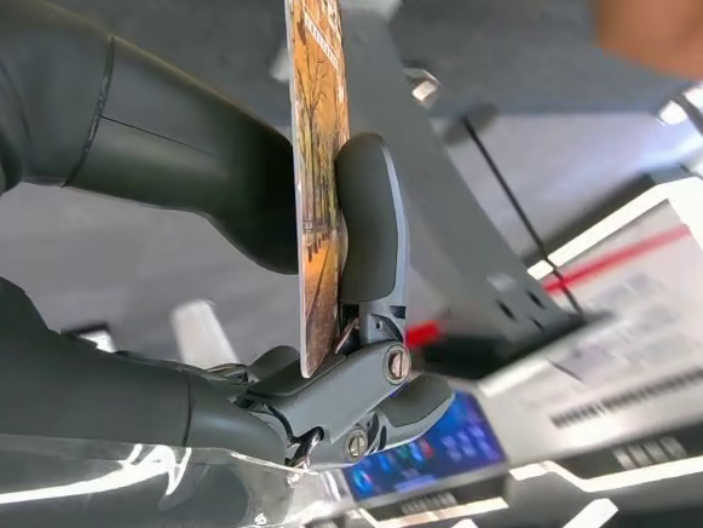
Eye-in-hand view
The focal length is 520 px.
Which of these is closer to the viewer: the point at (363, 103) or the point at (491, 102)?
the point at (363, 103)
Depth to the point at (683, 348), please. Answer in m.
about 5.35 m
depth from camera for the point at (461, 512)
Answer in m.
about 7.36 m
